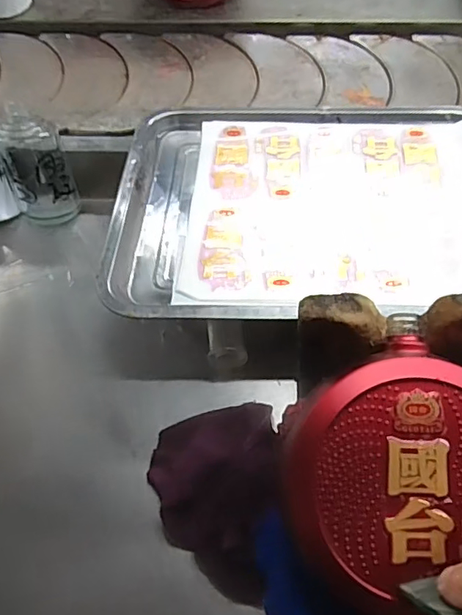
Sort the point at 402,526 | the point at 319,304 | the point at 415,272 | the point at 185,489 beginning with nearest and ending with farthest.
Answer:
the point at 402,526, the point at 319,304, the point at 185,489, the point at 415,272

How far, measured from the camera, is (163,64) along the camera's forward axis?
2.088 feet

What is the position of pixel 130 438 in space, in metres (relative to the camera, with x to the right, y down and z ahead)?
(-0.078, 0.104, 0.412)

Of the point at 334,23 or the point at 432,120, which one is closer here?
the point at 432,120

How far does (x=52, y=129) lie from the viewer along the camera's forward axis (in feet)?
1.705

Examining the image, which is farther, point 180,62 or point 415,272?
point 180,62

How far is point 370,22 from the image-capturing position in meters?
0.636

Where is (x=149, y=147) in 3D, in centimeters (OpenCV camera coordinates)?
(-7.5, -15.1, 50.6)

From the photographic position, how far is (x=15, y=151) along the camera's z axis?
539mm

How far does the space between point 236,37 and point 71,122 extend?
0.756ft

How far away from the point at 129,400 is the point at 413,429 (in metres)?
0.250

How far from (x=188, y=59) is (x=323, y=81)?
6.52 inches

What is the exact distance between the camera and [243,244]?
439mm

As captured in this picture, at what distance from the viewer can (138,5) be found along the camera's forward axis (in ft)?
2.239

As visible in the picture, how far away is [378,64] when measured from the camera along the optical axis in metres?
0.605

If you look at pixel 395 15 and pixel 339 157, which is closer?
pixel 339 157

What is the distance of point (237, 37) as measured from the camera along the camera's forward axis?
2.132 feet

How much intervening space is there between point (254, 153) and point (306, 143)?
5.2 centimetres

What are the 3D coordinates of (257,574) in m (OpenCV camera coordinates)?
(0.017, 0.166, 0.313)

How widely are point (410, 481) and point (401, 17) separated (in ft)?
1.981

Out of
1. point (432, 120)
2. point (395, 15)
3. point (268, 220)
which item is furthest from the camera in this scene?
point (395, 15)

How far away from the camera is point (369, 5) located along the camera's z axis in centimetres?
64.9

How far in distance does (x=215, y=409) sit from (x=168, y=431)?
0.041 meters
